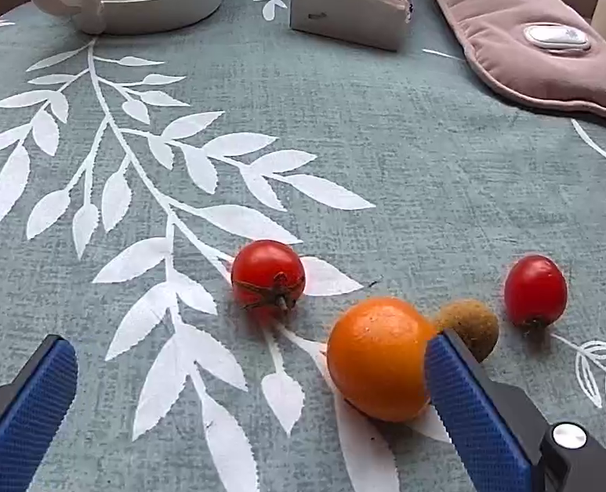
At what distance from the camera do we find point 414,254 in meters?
0.21

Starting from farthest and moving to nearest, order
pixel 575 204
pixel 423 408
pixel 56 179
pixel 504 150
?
pixel 504 150 → pixel 575 204 → pixel 56 179 → pixel 423 408

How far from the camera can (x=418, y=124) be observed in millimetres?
271

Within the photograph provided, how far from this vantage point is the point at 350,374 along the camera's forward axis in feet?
0.47

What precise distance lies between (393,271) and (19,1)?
0.57 m

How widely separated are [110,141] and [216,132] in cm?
5.6

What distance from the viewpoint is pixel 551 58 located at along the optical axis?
313 millimetres

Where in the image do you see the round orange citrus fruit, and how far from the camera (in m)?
(378,358), 0.139 m

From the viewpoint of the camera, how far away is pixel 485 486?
8.0 centimetres

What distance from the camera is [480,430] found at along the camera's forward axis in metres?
0.09

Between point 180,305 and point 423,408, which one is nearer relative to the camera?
point 423,408

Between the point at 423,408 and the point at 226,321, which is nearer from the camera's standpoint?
the point at 423,408

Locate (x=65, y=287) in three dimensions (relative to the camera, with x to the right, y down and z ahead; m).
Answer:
(-0.092, 0.018, 0.172)

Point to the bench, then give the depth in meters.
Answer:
(412,126), 0.269 meters

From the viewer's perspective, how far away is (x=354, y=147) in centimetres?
24.9

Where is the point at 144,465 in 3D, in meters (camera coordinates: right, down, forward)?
(-0.047, 0.069, 0.132)

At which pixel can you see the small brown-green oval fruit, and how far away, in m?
(471, 326), 0.157 m

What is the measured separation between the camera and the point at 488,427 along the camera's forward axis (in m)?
0.08

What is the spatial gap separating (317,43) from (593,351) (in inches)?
10.85

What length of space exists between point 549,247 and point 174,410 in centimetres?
18.5
